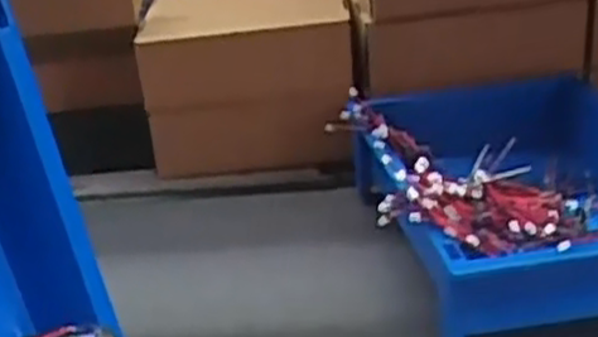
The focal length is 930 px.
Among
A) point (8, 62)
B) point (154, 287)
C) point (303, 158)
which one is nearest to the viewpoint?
point (8, 62)

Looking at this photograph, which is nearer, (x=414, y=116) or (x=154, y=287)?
(x=154, y=287)

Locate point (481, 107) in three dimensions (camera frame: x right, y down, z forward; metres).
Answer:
(0.163, -0.054, 0.854)

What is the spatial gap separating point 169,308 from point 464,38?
0.456m

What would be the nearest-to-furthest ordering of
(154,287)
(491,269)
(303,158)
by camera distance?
(491,269) → (154,287) → (303,158)

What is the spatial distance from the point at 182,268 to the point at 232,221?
0.102 meters

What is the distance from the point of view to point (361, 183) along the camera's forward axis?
90.7 cm

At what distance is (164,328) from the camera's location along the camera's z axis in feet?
2.297

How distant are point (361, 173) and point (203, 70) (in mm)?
194

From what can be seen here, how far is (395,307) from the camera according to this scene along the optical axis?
717 millimetres

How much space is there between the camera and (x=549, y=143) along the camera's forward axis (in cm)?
84.0

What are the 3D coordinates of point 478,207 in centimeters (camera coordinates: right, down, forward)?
(12.3, 2.7, 64.8)

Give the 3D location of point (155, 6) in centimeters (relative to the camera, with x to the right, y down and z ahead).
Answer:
(-15.0, -16.9, 98.0)

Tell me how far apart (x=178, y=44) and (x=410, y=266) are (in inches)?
13.06

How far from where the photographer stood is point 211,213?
0.899m

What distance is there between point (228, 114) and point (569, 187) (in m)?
0.323

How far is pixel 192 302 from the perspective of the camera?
29.31 inches

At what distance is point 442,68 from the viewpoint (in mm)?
1054

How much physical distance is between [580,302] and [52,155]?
36.6cm

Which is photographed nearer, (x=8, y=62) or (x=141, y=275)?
(x=8, y=62)

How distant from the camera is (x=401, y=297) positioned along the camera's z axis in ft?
2.385

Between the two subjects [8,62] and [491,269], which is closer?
[8,62]

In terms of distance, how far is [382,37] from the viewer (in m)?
0.941
